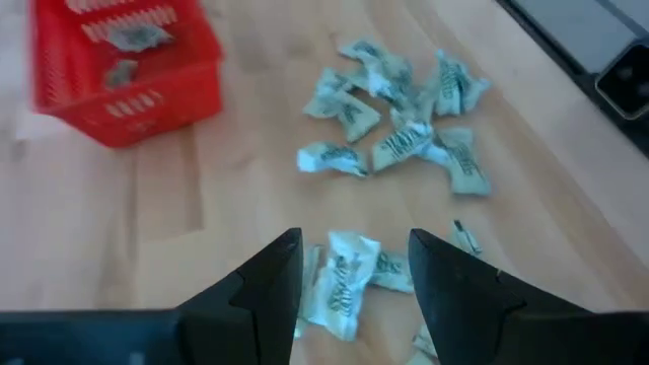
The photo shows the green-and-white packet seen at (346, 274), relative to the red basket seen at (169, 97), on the right.
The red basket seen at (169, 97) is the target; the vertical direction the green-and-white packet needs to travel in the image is up.
